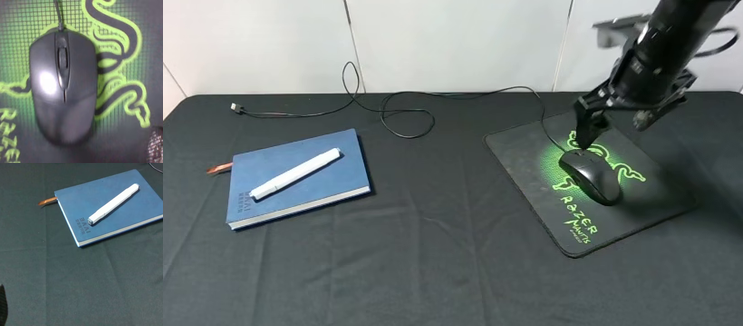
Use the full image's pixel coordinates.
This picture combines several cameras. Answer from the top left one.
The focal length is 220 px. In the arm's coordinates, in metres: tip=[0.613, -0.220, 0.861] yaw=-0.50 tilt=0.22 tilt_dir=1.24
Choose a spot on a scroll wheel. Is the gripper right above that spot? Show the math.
Scroll wheel: at (63, 58)
Spot straight below the gripper: (59, 110)
Offset right in the picture ≈ 0.002 m
Offset up in the picture ≈ 0.042 m
Picture right, in the arm's axes = (cos(yaw), sin(yaw)) = (cos(-0.50), sin(-0.50)) = (0.878, -0.479)
Picture up, in the arm's axes = (-sin(yaw), cos(yaw)) = (0.479, 0.878)
Move = offset right × picture right + offset up × picture up = 0.002 × (0.878, -0.479) + 0.042 × (0.479, 0.878) = (0.022, 0.036) m
New position = tip + move = (0.613, -0.220) + (0.022, 0.036) = (0.635, -0.184) m
Distance to move = √(0.022² + 0.036²) = 0.042 m
Lined up (within 0.02 m)? 0.042 ≥ 0.02, so no
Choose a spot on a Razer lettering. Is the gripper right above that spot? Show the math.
Razer lettering: at (12, 142)
Spot straight below the gripper: (59, 110)
Offset right in the picture ≈ -0.048 m
Offset up in the picture ≈ -0.046 m
Picture right, in the arm's axes = (cos(yaw), sin(yaw)) = (cos(-0.50), sin(-0.50)) = (0.878, -0.479)
Picture up, in the arm's axes = (-sin(yaw), cos(yaw)) = (0.479, 0.878)
Move = offset right × picture right + offset up × picture up = -0.048 × (0.878, -0.479) + (-0.046) × (0.479, 0.878) = (-0.064, -0.017) m
New position = tip + move = (0.613, -0.220) + (-0.064, -0.017) = (0.549, -0.237) m
Distance to move = √((-0.064)² + (-0.017)²) = 0.066 m
Lined up (within 0.02 m)? 0.066 ≥ 0.02, so no
